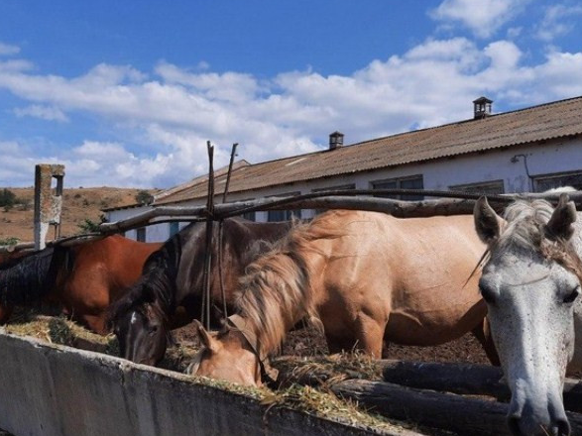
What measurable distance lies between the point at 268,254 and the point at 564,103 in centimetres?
1386

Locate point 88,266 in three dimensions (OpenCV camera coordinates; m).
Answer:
(-2.59, 0.61, 7.37)

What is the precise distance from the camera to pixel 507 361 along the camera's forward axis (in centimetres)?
238

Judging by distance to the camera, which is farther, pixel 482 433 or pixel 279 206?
pixel 279 206

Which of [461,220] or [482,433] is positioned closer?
[482,433]

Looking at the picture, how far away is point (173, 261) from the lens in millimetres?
5344

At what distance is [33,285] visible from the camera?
7.31 meters

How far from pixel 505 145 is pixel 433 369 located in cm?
1039

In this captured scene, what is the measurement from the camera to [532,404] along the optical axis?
2.11m

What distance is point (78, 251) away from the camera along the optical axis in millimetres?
7524

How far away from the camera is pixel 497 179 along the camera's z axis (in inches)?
503

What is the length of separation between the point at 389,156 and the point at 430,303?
40.2 feet

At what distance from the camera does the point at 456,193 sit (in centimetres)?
328

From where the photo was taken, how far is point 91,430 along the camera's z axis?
12.1 ft

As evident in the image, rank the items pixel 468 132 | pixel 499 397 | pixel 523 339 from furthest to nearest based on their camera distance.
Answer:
pixel 468 132, pixel 499 397, pixel 523 339

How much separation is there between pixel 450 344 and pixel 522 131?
8.33 m

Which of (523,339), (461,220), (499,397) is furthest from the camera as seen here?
(461,220)

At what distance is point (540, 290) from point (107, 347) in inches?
171

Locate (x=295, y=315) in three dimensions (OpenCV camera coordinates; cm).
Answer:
(3, 64, 377)

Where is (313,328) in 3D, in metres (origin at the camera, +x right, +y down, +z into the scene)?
(0.16, 0.78, 4.10)

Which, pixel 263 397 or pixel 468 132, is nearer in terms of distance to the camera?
pixel 263 397

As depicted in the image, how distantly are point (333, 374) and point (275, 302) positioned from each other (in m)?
0.77

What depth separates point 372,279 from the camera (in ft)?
13.9
